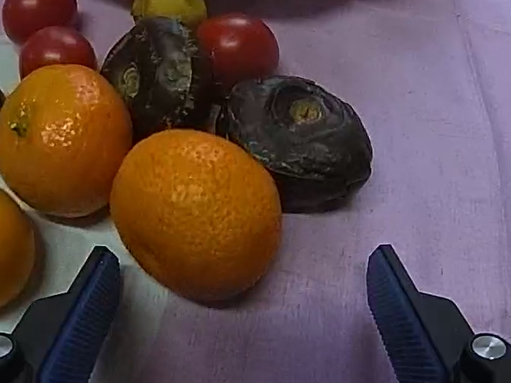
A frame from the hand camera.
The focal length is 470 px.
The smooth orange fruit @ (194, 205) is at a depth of 101 millimetres.
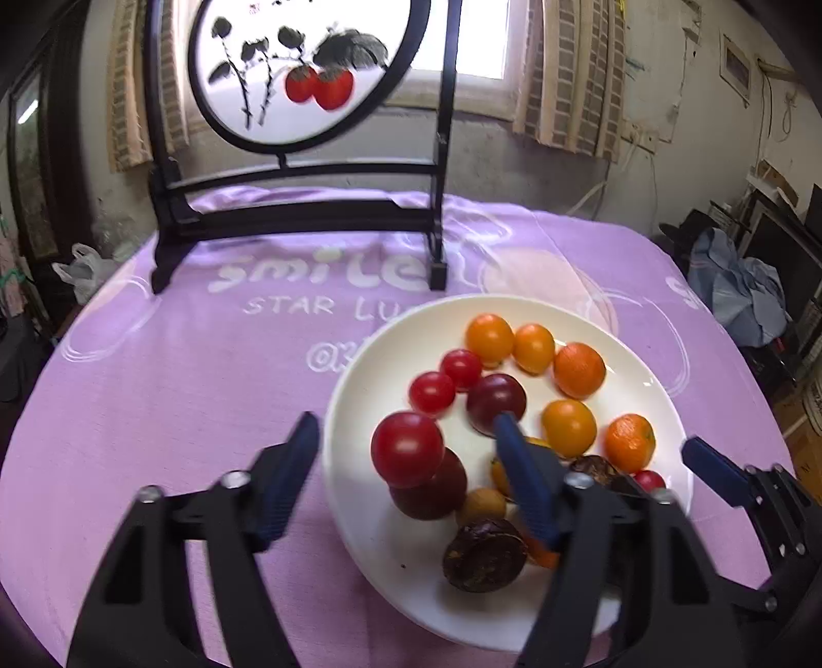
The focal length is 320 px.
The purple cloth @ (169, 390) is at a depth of 201 millimetres.
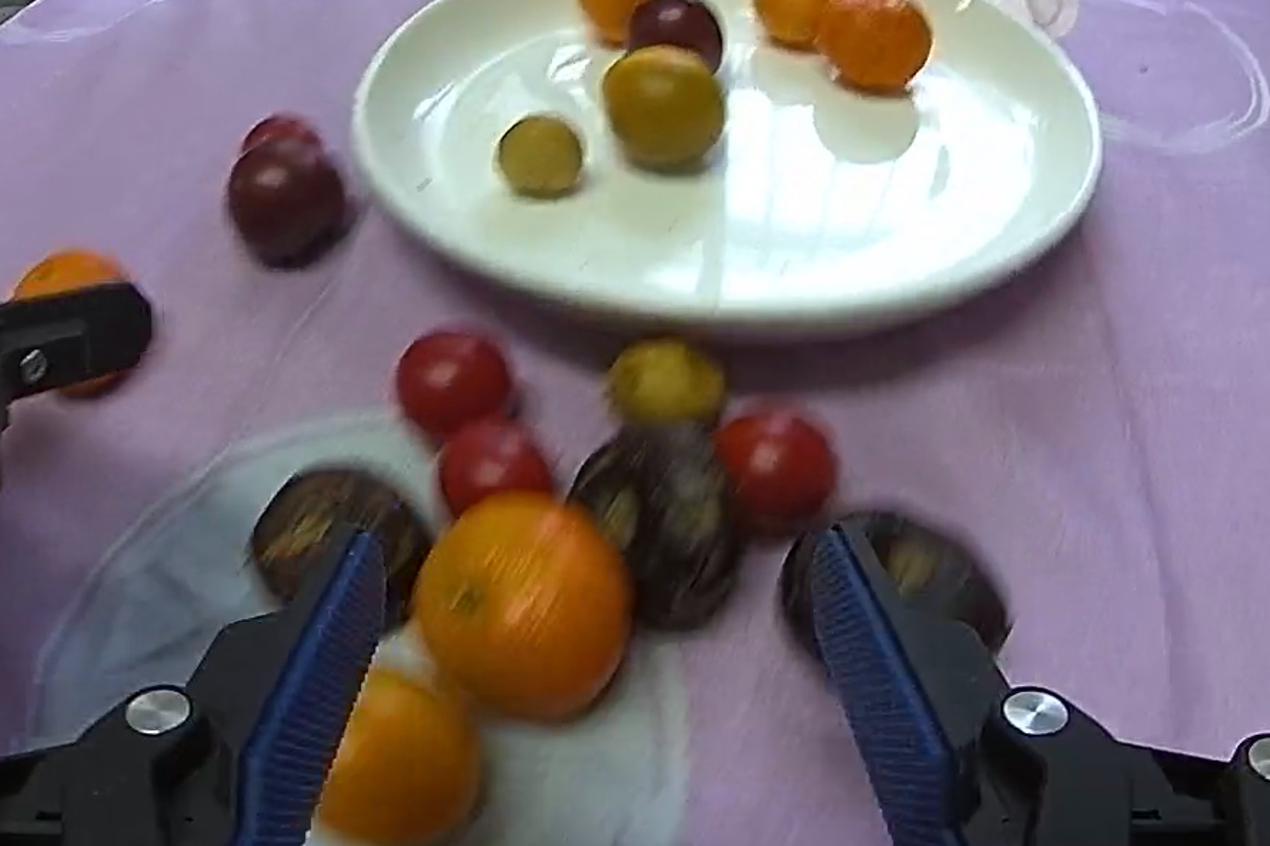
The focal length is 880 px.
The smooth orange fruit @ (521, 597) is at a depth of 152 millimetres.
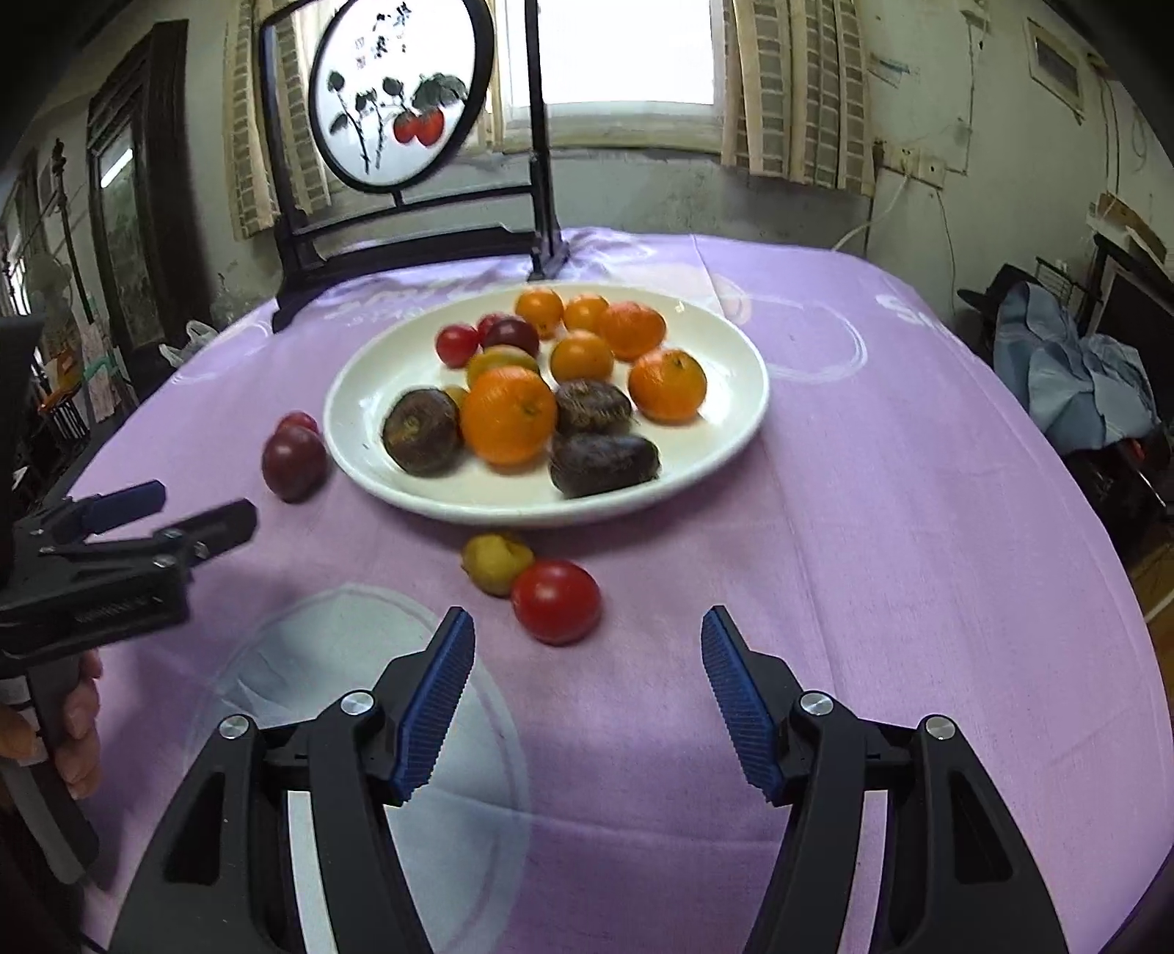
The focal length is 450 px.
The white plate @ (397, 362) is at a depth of 285 millimetres.
